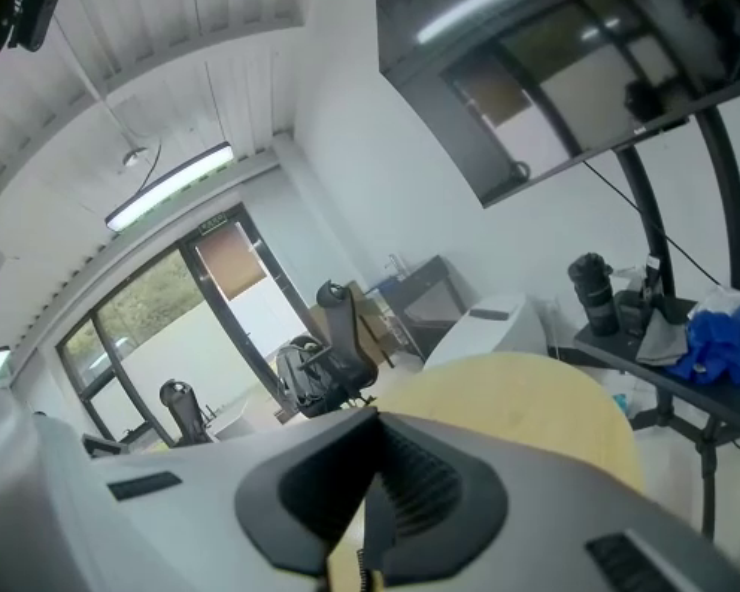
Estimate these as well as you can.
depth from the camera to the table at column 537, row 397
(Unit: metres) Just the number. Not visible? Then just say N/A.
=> 0.27
